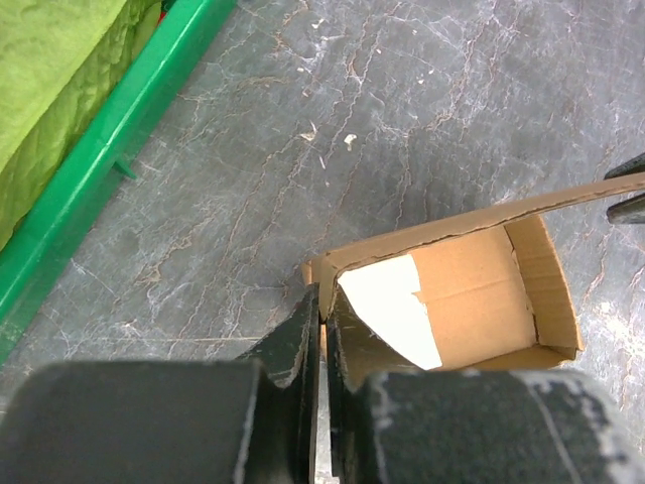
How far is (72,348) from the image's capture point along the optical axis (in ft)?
0.64

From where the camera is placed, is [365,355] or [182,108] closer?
[365,355]

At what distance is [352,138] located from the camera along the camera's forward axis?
23.9cm

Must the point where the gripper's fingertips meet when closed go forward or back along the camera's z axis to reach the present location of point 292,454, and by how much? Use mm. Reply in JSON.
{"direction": "back", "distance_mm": 90}

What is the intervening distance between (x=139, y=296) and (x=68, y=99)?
0.338 ft

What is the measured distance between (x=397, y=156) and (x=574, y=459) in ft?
0.74

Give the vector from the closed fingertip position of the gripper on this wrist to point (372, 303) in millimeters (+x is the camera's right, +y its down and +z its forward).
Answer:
(27, 14, 73)

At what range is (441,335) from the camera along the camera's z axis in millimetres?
226

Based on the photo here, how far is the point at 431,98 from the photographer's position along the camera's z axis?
254 millimetres

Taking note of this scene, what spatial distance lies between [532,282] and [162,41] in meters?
0.23

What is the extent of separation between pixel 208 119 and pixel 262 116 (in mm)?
31

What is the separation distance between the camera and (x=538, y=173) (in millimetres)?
264

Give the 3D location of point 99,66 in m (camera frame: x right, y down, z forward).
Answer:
(-0.089, -0.068, 0.151)

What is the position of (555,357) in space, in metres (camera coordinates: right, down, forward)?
(0.129, 0.065, 0.223)

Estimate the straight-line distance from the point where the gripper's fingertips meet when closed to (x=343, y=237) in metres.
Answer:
0.09

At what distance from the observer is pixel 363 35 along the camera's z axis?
25.0 cm

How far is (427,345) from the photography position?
0.23 m

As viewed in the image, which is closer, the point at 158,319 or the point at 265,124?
the point at 158,319

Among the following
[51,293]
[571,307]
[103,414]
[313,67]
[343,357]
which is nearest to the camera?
[103,414]

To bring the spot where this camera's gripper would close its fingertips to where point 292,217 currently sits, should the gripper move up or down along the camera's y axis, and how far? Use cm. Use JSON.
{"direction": "up", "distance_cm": 3.4}

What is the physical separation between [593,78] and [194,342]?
0.32 metres

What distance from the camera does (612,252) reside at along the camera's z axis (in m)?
0.27

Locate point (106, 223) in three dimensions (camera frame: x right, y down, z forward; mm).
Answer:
(-116, -10, 205)

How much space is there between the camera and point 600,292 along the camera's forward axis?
263 millimetres

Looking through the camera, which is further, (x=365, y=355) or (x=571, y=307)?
(x=571, y=307)

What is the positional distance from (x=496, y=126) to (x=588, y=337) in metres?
0.15

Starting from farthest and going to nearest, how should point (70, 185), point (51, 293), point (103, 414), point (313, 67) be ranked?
point (313, 67) > point (51, 293) > point (70, 185) > point (103, 414)
